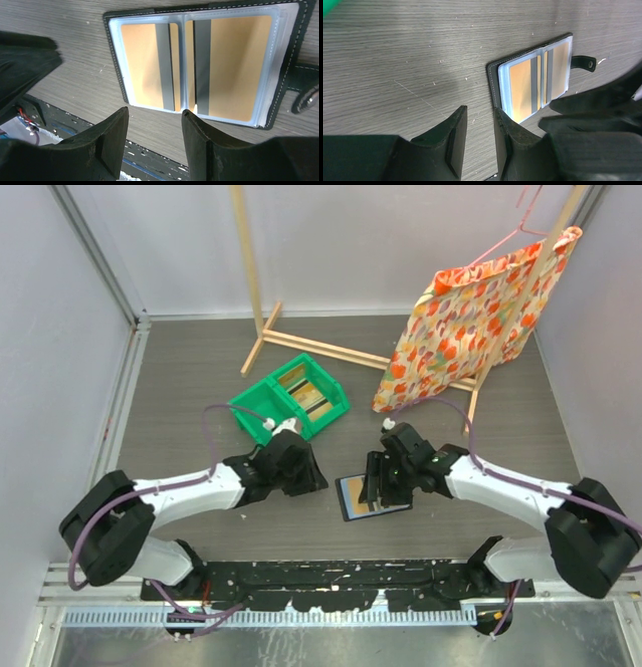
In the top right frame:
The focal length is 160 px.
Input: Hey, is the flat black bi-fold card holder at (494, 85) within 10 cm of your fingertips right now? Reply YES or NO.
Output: YES
